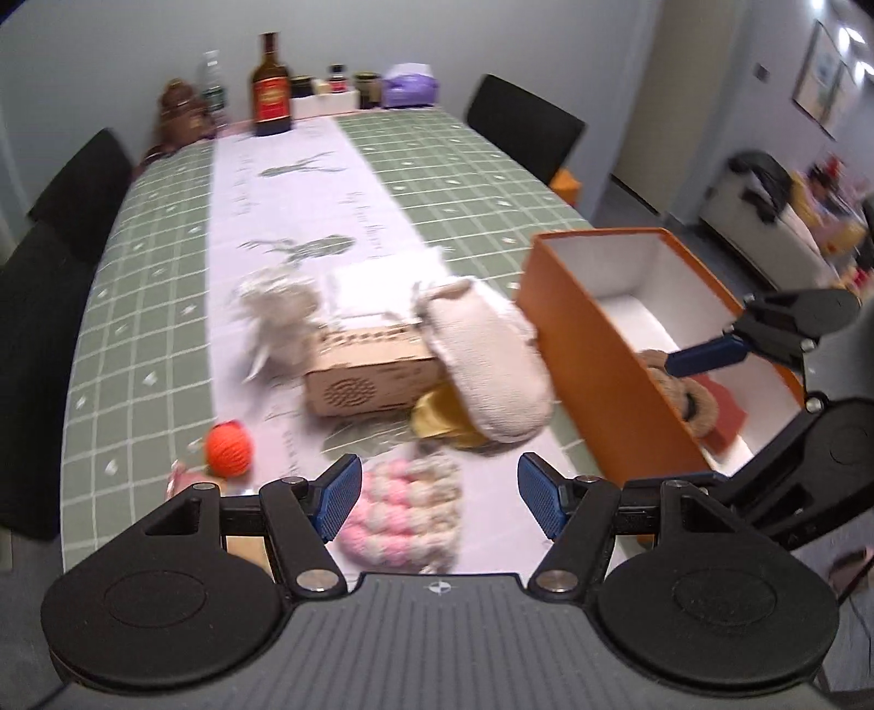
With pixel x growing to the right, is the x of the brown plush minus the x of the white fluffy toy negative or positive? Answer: Positive
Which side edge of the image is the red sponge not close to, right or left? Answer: Left
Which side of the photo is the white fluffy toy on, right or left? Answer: Left
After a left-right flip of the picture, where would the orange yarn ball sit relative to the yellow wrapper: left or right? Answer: Right
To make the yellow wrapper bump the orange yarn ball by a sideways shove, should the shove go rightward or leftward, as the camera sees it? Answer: Leftward
